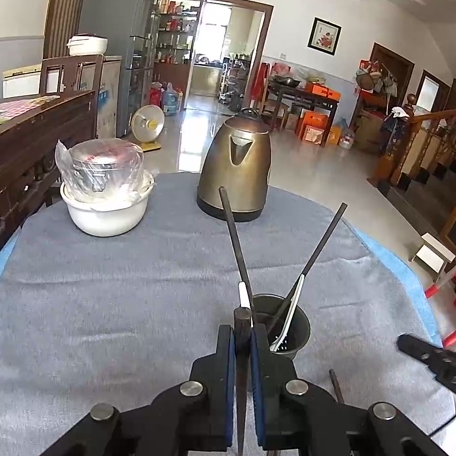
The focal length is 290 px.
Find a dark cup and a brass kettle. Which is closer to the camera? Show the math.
Dark cup: pixel (267, 304), depth ≈ 32.3 cm
Brass kettle: pixel (238, 155), depth ≈ 51.1 cm
Comparison: 32.3 < 51.1
Answer: dark cup
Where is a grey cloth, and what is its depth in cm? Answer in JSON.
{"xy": [89, 321], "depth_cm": 33.9}
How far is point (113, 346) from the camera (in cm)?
32.0
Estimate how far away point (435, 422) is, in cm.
30.6
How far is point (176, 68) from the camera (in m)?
3.463
